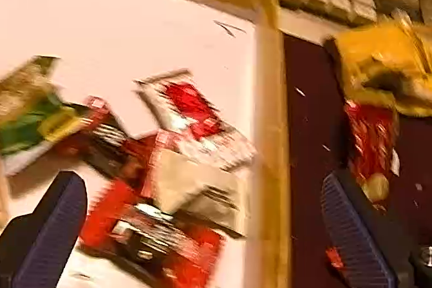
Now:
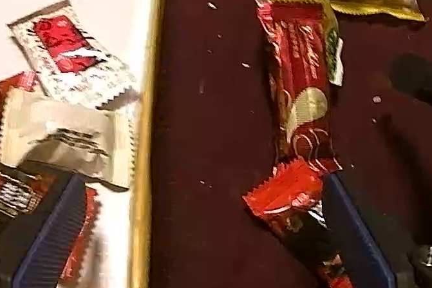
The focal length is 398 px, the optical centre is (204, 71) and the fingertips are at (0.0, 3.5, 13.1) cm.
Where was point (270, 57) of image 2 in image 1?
[351, 146]
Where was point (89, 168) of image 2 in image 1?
[221, 218]
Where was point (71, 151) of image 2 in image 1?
[211, 204]
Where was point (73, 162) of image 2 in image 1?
[210, 212]
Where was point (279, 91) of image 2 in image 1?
[356, 175]
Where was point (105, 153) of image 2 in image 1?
[235, 208]
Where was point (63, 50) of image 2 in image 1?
[193, 116]
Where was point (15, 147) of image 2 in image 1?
[165, 196]
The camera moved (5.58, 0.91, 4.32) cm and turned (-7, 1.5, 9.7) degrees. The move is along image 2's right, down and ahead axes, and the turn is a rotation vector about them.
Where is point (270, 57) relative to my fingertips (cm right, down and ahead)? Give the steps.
Same point in image 1: (351, 146)
Lens distortion: too large to triangulate
Depth by eye: about 18.6 cm
Right of the camera = (x - centre x) * depth / focal length = (270 - 204) * 18.6 / 398 = 3.1 cm
Down from the camera = (y - centre y) * depth / focal length = (57 - 71) * 18.6 / 398 = -0.7 cm
From the fingertips = (right, down, depth) - fingertips = (3.1, -0.7, 18.6) - (0.0, 3.5, 13.1) = (3.1, -4.2, 5.5) cm
Would the fingertips close on that exact spot? no
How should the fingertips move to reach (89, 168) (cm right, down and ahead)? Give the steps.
Same point in image 1: (221, 218)
Lens distortion: small
With the camera's turn undone = (221, 218) rotated by (7, -1.5, -9.7) degrees = (230, 161)
Disparity in x = 230 - 89 = 141 px
Pixels from centre = 230 - 204 = 26 px
Depth = (focal length * move right - pixels from centre * move ahead) / disparity = (398 * 5.58 - 26 * 4.32) / 141 = (2220.84 - 112.32) / 141 = 2108.52 / 141 = 15.0 cm
Right of the camera: about -4.6 cm
Down from the camera: about 3.9 cm
From the fingertips = (right, down, depth) - fingertips = (-4.6, 3.9, 15.0) - (0.0, 3.5, 13.1) = (-4.6, 0.4, 1.9) cm
Would the fingertips close on that exact spot? no
